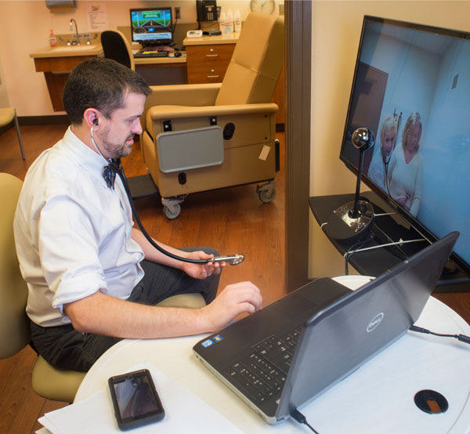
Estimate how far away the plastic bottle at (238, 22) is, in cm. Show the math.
Edge pixels: (237, 9), (237, 32)
Real size across the line of sight ≈ 20.8 cm
Apparent size = 32 - 9 = 23 px
Focal length ≈ 480 px
Distance from the camera = focal length × real size / apparent size = 480 × 20.8 / 23 = 434.1 cm
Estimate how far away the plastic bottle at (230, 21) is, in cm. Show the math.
Edge pixels: (229, 9), (230, 33)
Real size across the line of sight ≈ 21.2 cm
Apparent size = √((230 - 229)² + (33 - 9)²) = 24 px
Distance from the camera = focal length × real size / apparent size = 480 × 21.2 / 24 = 424.0 cm
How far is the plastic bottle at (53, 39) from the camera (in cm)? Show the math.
Edge pixels: (52, 29), (52, 47)
Real size across the line of sight ≈ 17.1 cm
Apparent size = 47 - 29 = 18 px
Distance from the camera = focal length × real size / apparent size = 480 × 17.1 / 18 = 456.0 cm
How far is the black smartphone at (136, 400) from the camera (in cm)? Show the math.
Edge pixels: (129, 372), (143, 426)
Real size across the line of sight ≈ 9.0 cm
Apparent size = √((143 - 129)² + (426 - 372)²) = 56 px
Distance from the camera = focal length × real size / apparent size = 480 × 9.0 / 56 = 77.1 cm
